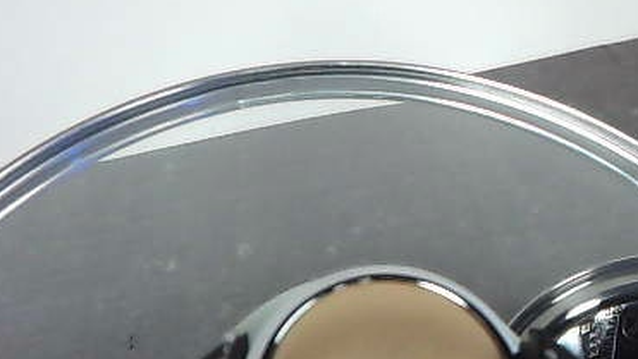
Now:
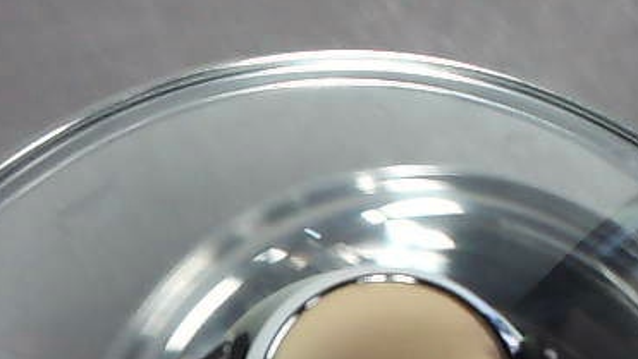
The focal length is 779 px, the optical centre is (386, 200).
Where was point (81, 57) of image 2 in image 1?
[440, 163]
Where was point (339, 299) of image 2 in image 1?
moved
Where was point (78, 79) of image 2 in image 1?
[437, 178]
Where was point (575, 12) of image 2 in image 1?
out of view
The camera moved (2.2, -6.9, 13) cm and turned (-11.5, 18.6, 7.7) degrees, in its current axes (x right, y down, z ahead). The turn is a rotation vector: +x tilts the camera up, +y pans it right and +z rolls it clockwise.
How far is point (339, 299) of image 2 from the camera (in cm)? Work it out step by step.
Match in image 1: it moved, so can't triangulate
Estimated depth ≈ 11.4 cm
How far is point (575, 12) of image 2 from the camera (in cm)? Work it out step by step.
Match in image 1: out of view, so can't triangulate
Estimated depth ≈ 62.7 cm
